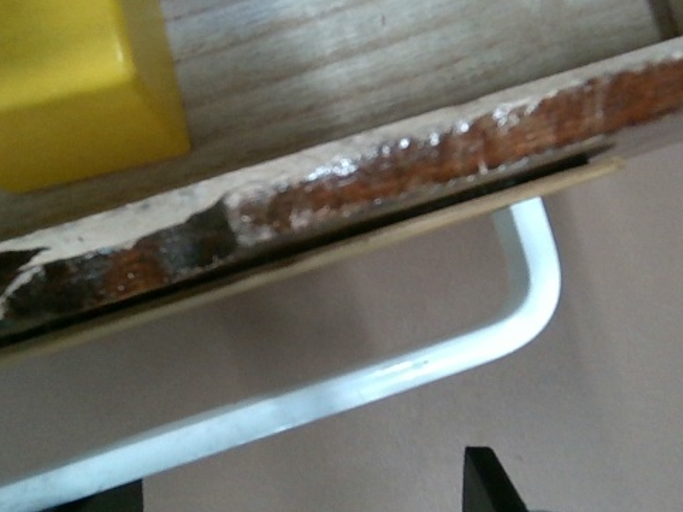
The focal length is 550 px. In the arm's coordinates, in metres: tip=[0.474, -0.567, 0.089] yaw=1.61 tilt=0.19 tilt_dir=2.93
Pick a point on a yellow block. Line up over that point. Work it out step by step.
Yellow block: pixel (13, 50)
Going straight down, the gripper lands at: (305, 418)
Error right in the picture ≈ -0.072 m
Error up in the picture ≈ 0.116 m
Picture right, in the arm's axes = (cos(yaw), sin(yaw)) = (cos(1.61), sin(1.61)) = (-0.039, 0.999)
Picture up, in the arm's axes = (-sin(yaw), cos(yaw)) = (-0.999, -0.039)
Move = error right · picture right + error up · picture up = -0.072 · (-0.039, 0.999) + 0.116 · (-0.999, -0.039) = (-0.113, -0.076) m
New position = tip + move = (0.474, -0.567) + (-0.113, -0.076) = (0.361, -0.643) m
Length of the move = √((-0.113)² + (-0.076)²) = 0.136 m
Lined up before the move (within 0.02 m)? 0.136 ≥ 0.02, so no
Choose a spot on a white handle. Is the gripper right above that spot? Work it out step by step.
White handle: pixel (305, 406)
Going straight down, the gripper lands at: (305, 418)
Error right in the picture ≈ 0.002 m
Error up in the picture ≈ 0.027 m
Picture right, in the arm's axes = (cos(yaw), sin(yaw)) = (cos(1.61), sin(1.61)) = (-0.039, 0.999)
Picture up, in the arm's axes = (-sin(yaw), cos(yaw)) = (-0.999, -0.039)
Move = error right · picture right + error up · picture up = 0.002 · (-0.039, 0.999) + 0.027 · (-0.999, -0.039) = (-0.027, 0.001) m
New position = tip + move = (0.474, -0.567) + (-0.027, 0.001) = (0.447, -0.566) m
Length of the move = √((-0.027)² + 0.001²) = 0.027 m
Lined up (within 0.02 m)? 0.027 ≥ 0.02, so no
